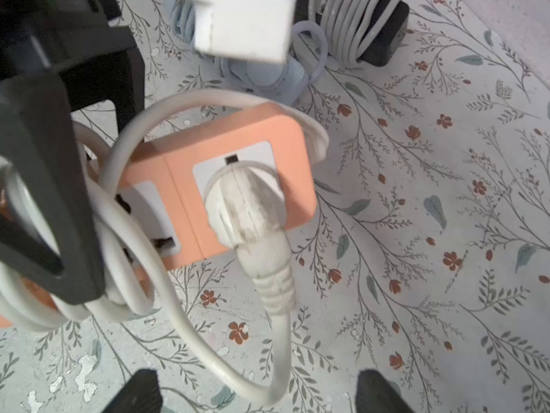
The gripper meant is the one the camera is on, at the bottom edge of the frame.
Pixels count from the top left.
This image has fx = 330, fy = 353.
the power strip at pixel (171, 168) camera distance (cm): 13.0
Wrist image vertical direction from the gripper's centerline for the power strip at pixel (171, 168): up
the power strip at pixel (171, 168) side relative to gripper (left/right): left
